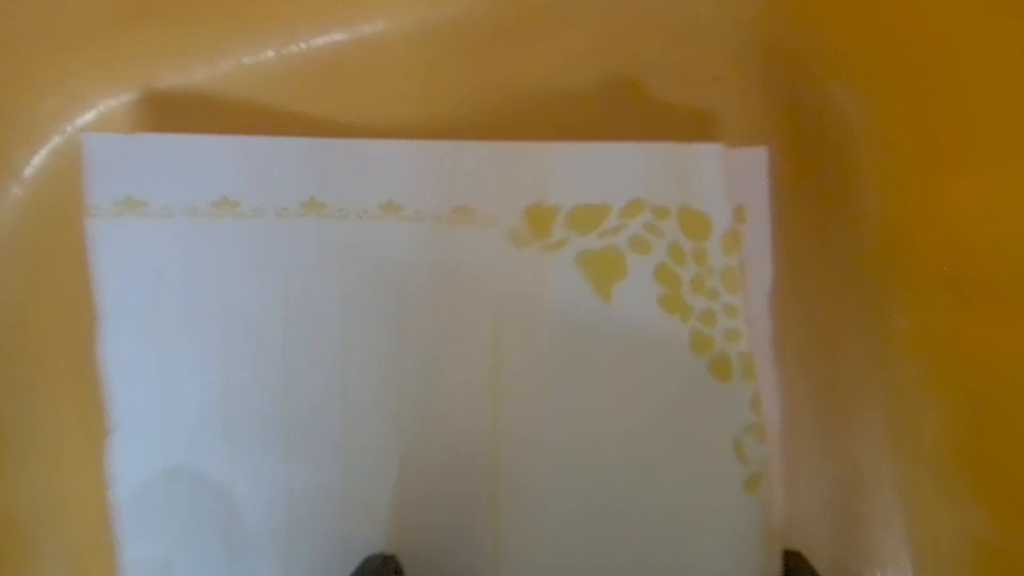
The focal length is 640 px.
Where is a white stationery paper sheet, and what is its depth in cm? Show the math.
Pixel: (433, 354)
Edges: (108, 462), (773, 462)
Apparent size = 773 - 108 = 665 px
Physical size ≈ 10.2 cm
Distance from the camera = focal length · physical size / apparent size = 640 · 10.2 / 665 = 9.8 cm
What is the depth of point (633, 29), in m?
0.091
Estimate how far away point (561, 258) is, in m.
0.093
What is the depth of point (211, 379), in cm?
9.9
